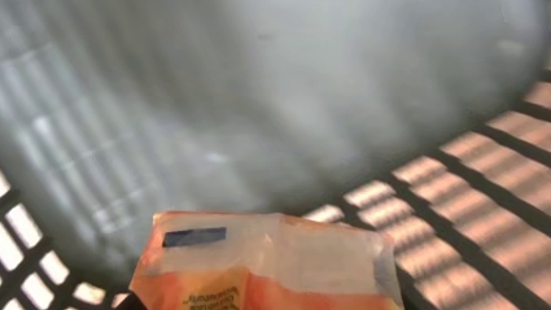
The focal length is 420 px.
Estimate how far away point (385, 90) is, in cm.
28.3
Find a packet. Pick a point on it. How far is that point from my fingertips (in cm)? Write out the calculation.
Where the fingertips would meet: at (255, 285), depth ≈ 9.5 cm
Packet: at (265, 289), depth ≈ 7.2 cm
Ahead = object depth - fingertip depth = 7.2 - 9.5 = -2.3 cm
Right of the fingertips ≈ 0.2 cm
Down from the fingertips ≈ -0.7 cm
Straight-line distance = sqrt(ahead^2 + right^2 + down^2) = sqrt((-2.3)^2 + 0.2^2 + (-0.7)^2) = 2.4 cm
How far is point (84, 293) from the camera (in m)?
0.265
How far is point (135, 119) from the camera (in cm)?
27.1
